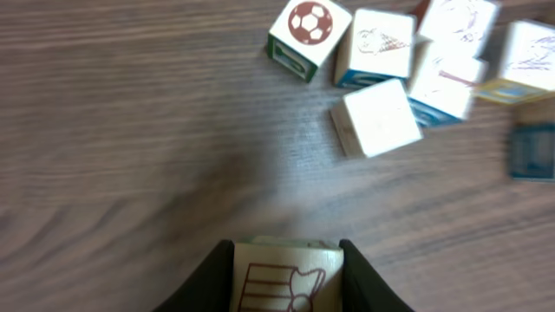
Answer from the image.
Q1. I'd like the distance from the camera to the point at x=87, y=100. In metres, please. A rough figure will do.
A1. Estimated at 0.16 metres.

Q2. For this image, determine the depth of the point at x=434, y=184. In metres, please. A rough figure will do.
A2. 0.16 metres from the camera.

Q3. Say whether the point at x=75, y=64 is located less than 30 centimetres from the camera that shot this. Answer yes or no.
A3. yes

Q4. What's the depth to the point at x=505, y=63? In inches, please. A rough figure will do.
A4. 5 inches from the camera.

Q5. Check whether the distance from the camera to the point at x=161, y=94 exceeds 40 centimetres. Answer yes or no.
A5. no

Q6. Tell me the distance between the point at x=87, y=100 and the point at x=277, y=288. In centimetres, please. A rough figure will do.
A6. 15 centimetres

